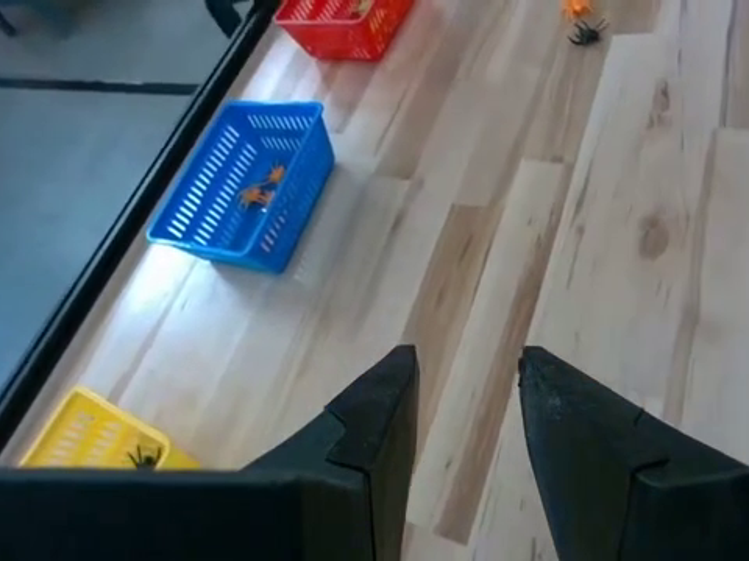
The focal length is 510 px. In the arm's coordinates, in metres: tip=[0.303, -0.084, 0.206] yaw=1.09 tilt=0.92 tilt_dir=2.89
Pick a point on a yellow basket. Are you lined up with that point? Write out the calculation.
Yellow basket: pixel (92, 437)
Spot straight below the gripper: (555, 505)
Error right in the image ~ -0.329 m
Error up in the image ~ 0.053 m
Image right, in the arm's axes = (cos(yaw), sin(yaw)) = (cos(1.09), sin(1.09)) = (0.462, 0.887)
Image up, in the arm's axes = (-sin(yaw), cos(yaw)) = (-0.887, 0.462)
Move = error right * image right + error up * image up = -0.329 * (0.462, 0.887) + 0.053 * (-0.887, 0.462) = (-0.199, -0.267) m
Target = tip + move = (0.303, -0.084) + (-0.199, -0.267) = (0.104, -0.351) m
Length of the move = sqrt((-0.199)**2 + (-0.267)**2) = 0.333 m
Lined up (within 0.02 m)? 0.333 >= 0.02, so no
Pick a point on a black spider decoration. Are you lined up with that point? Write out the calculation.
Black spider decoration: pixel (585, 38)
Spot straight below the gripper: (555, 505)
Error right in the image ~ 0.075 m
Error up in the image ~ 0.377 m
Image right, in the arm's axes = (cos(yaw), sin(yaw)) = (cos(1.09), sin(1.09)) = (0.462, 0.887)
Image up, in the arm's axes = (-sin(yaw), cos(yaw)) = (-0.887, 0.462)
Move = error right * image right + error up * image up = 0.075 * (0.462, 0.887) + 0.377 * (-0.887, 0.462) = (-0.300, 0.241) m
Target = tip + move = (0.303, -0.084) + (-0.300, 0.241) = (0.003, 0.157) m
Length of the move = sqrt((-0.300)**2 + 0.241**2) = 0.385 m
Lined up (within 0.02 m)? 0.385 >= 0.02, so no
